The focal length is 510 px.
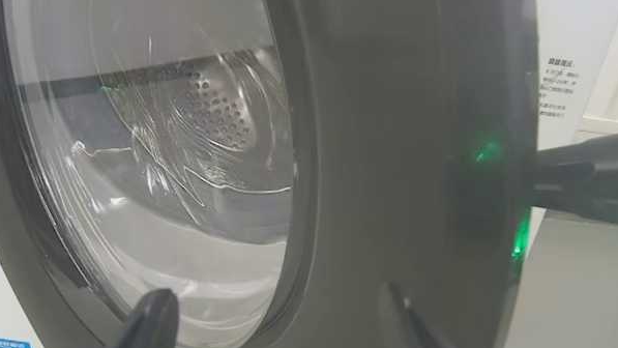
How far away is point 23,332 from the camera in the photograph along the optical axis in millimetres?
528

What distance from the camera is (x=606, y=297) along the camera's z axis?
0.978 metres

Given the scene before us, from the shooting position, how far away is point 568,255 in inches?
43.90

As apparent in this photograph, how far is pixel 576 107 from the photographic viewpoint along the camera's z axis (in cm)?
41.2
